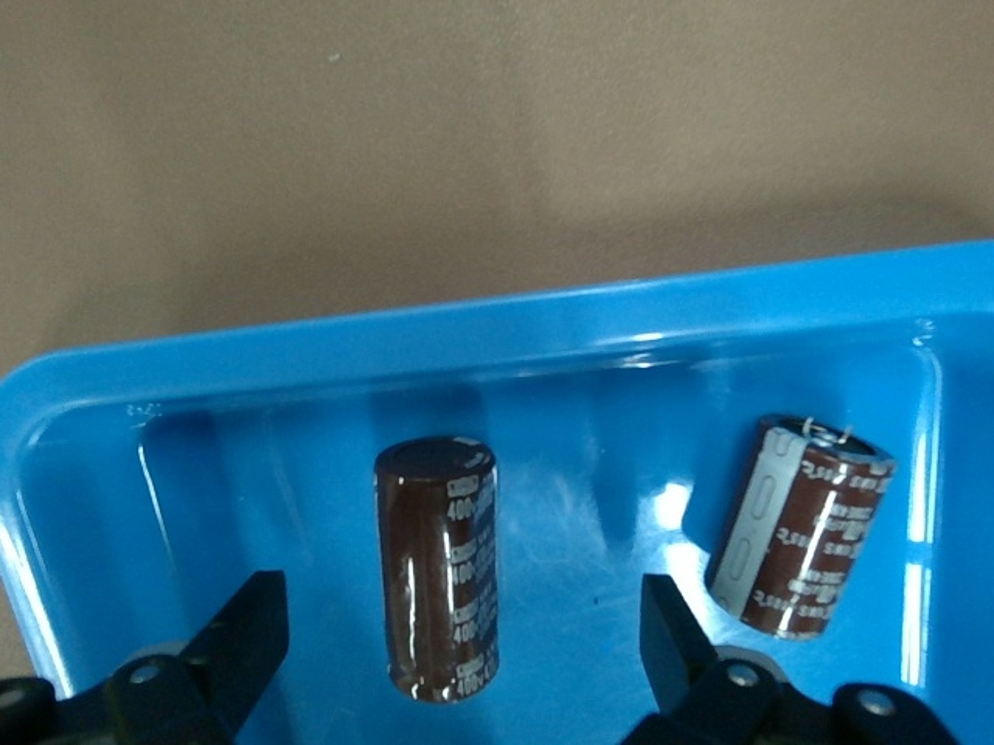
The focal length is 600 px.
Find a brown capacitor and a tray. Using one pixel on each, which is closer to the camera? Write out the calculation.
Brown capacitor: at (437, 481), depth ≈ 13.3 cm
Tray: at (171, 466), depth ≈ 17.0 cm
Compare the depths: 13.3 < 17.0
Closer to the camera: brown capacitor
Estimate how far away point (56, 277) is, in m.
0.163
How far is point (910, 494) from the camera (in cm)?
15.6
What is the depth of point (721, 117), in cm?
14.1
